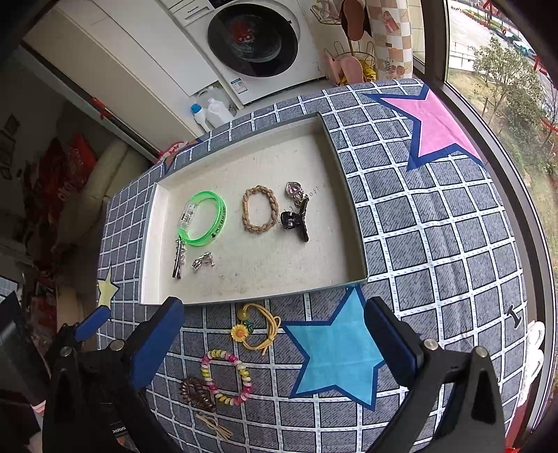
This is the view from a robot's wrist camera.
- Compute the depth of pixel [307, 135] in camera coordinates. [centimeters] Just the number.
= 26.8
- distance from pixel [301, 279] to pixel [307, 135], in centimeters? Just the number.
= 19.2
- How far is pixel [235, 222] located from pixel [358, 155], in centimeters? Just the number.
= 17.2
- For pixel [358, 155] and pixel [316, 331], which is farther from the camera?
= pixel [358, 155]
